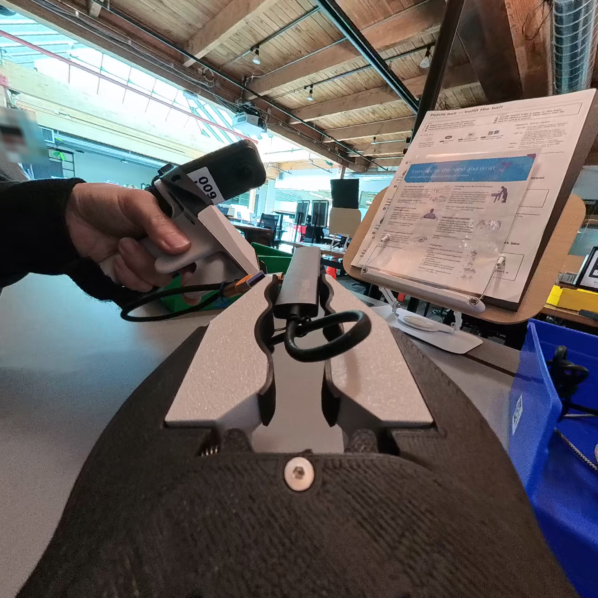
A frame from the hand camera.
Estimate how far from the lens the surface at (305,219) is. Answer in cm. around 325.3 centimeters
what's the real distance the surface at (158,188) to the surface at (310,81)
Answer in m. around 5.935 meters
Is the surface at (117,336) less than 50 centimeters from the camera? yes
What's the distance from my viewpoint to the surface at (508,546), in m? around 0.041 meters
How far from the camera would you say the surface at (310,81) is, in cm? around 463.9 centimeters
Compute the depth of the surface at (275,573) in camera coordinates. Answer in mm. around 38 millimeters
